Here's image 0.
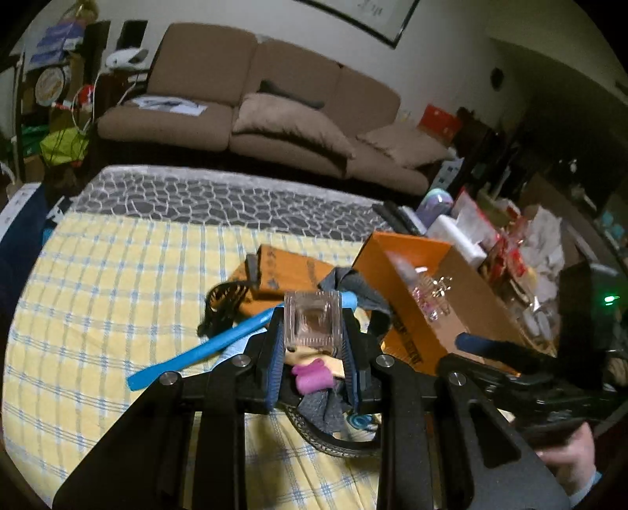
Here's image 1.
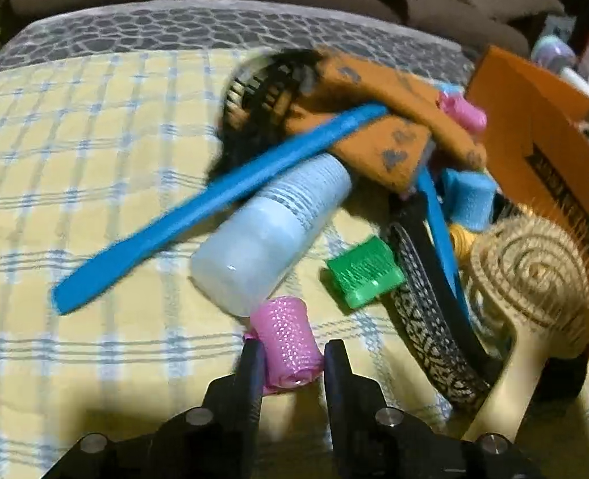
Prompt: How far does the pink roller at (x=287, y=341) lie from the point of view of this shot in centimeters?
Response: 12.3 cm.

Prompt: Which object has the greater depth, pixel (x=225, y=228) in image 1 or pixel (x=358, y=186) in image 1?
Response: Pixel (x=358, y=186) in image 1.

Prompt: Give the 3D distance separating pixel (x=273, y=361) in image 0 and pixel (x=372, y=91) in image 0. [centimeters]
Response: 187.7 cm.

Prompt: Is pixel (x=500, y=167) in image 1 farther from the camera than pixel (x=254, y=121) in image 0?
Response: No.

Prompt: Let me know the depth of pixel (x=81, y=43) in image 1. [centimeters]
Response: 28.0 cm.

